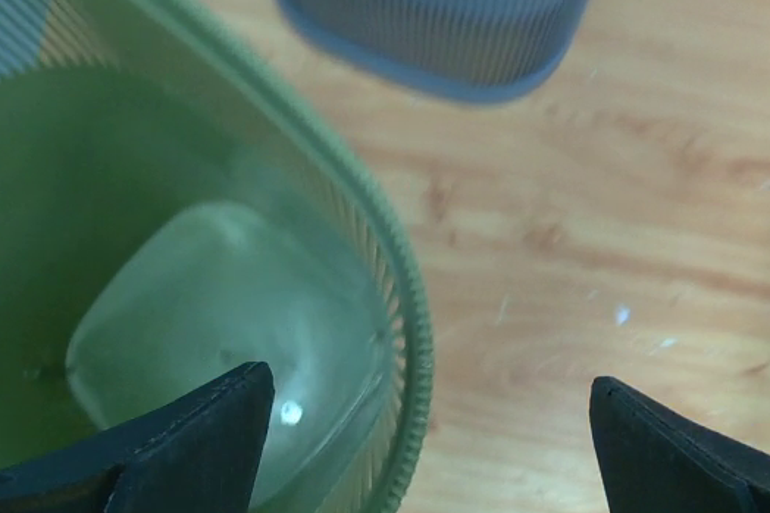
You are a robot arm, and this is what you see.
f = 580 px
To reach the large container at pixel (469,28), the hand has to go right.
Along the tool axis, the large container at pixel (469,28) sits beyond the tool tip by 28.3 centimeters.
